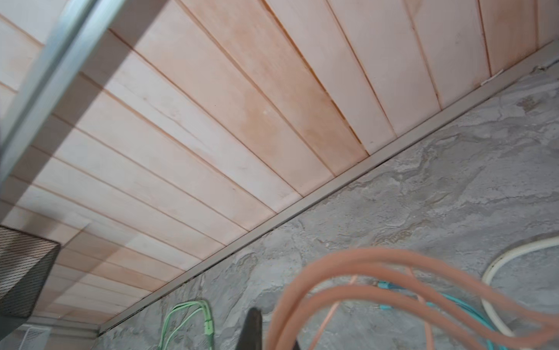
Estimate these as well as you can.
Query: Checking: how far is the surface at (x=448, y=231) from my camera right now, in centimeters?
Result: 31.3 centimeters.
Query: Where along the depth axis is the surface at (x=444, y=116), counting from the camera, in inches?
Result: 15.0 inches.
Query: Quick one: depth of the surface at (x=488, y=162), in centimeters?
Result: 32.1 centimeters.
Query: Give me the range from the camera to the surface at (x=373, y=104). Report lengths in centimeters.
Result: 36.5 centimeters.
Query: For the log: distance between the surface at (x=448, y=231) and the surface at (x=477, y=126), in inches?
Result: 5.5 inches.
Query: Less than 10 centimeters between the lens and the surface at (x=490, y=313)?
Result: No.
